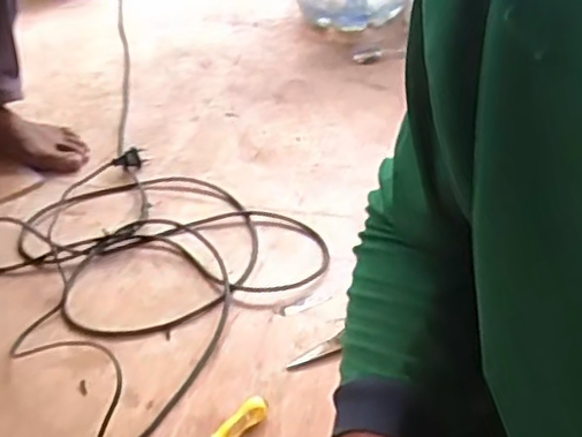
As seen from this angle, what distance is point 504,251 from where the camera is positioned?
0.284 m

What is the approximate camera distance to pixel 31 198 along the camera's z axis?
1.072 m

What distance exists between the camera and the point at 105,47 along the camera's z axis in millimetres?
1461

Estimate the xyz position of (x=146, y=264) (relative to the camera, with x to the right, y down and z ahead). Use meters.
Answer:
(-0.186, 0.060, 0.942)

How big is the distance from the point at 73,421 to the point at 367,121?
0.675 m

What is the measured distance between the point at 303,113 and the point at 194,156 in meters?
0.213

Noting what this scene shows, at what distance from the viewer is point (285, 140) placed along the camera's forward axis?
117.3 centimetres

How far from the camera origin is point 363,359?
0.414m

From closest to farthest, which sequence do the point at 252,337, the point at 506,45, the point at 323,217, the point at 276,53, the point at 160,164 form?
the point at 506,45 → the point at 252,337 → the point at 323,217 → the point at 160,164 → the point at 276,53

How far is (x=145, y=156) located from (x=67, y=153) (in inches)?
4.80

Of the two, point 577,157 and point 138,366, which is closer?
point 577,157

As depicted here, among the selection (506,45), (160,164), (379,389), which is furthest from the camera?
(160,164)

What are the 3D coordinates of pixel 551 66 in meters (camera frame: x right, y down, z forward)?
(0.085, -0.050, 0.237)

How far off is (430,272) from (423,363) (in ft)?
0.164

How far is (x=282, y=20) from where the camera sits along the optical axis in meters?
1.545

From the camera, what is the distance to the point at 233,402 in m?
0.737

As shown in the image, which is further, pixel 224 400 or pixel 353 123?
pixel 353 123

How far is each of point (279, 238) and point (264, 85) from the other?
43.2 centimetres

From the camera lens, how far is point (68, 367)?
0.789 meters

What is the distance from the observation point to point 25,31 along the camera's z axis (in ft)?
4.926

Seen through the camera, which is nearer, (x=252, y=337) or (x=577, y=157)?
(x=577, y=157)

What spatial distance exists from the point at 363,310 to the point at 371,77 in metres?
0.950

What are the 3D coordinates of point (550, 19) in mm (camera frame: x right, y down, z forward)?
(82, -63, 230)
